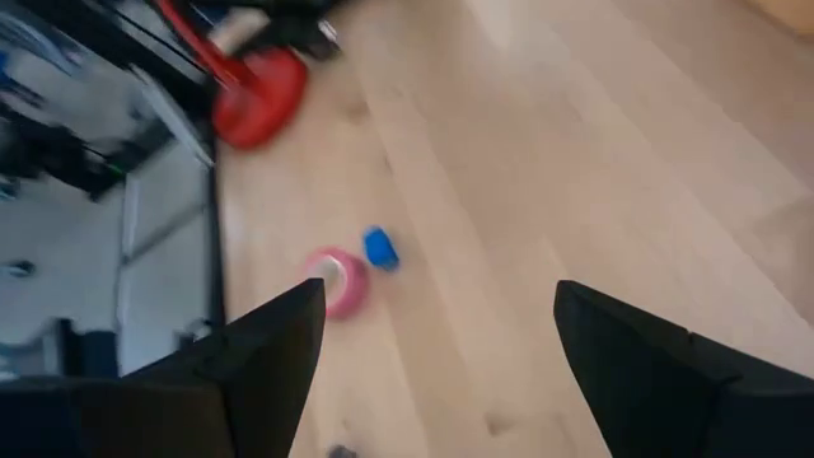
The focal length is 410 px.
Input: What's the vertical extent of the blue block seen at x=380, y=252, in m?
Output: I'd say 0.020 metres.
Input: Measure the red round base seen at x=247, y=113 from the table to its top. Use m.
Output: It's 0.031 metres tall.
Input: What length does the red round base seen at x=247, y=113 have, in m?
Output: Roughly 0.144 metres.
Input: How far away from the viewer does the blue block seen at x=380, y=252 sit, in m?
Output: The camera is 0.350 metres from the blue block seen at x=380, y=252.
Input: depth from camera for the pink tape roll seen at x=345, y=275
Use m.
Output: I'd estimate 0.356 metres.
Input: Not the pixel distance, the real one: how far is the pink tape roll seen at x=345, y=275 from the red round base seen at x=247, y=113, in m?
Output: I'd say 0.293 metres.
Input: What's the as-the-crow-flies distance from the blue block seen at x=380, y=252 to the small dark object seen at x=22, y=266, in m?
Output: Roughly 3.682 metres in a straight line.
